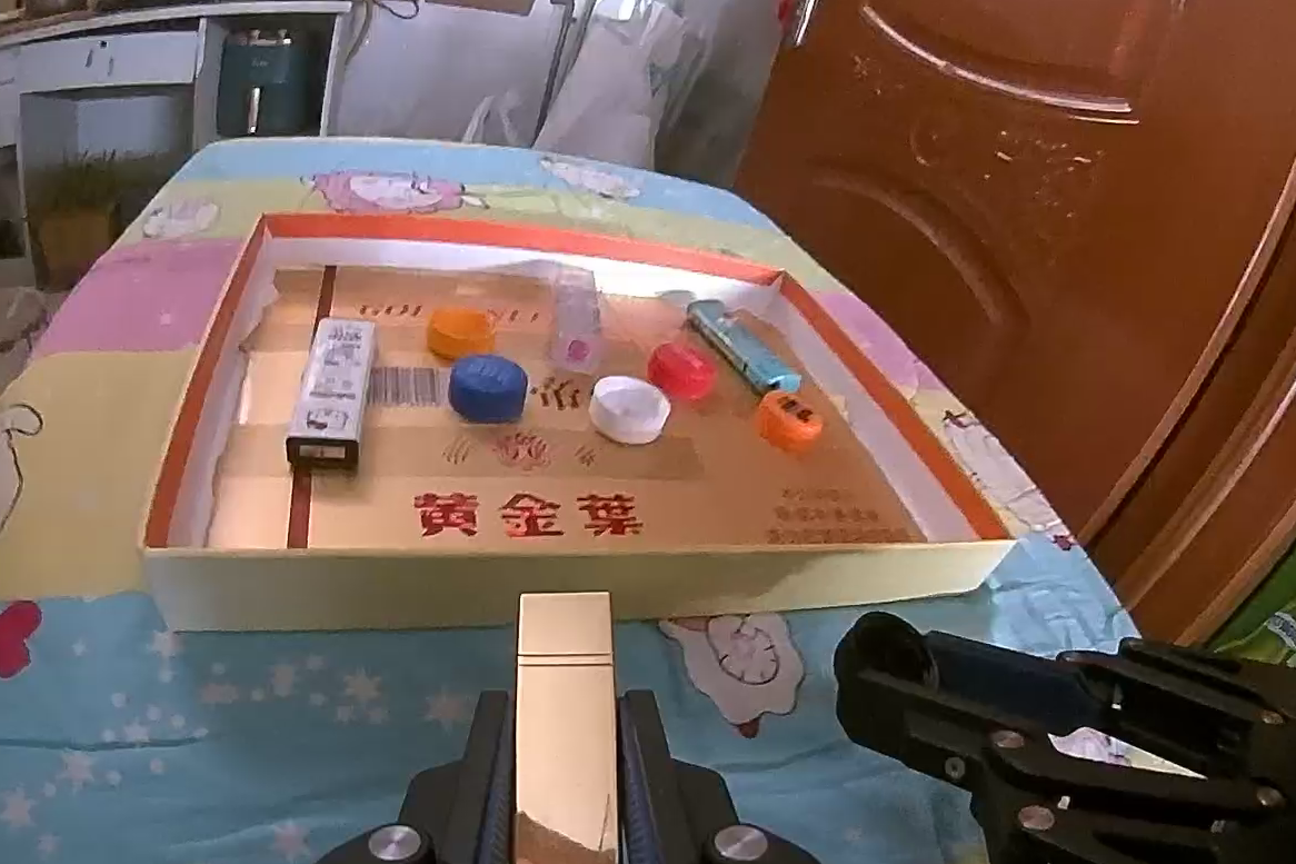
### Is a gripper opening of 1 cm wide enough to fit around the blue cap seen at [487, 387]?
No.

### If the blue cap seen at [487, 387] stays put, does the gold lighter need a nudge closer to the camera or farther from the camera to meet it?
farther

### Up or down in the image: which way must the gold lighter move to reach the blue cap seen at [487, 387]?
up

